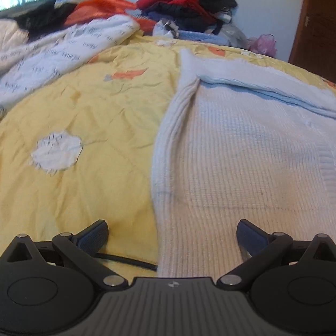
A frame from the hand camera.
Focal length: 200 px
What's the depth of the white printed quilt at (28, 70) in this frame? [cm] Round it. 30
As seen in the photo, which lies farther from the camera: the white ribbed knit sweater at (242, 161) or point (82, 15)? point (82, 15)
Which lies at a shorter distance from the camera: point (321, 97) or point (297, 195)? point (297, 195)
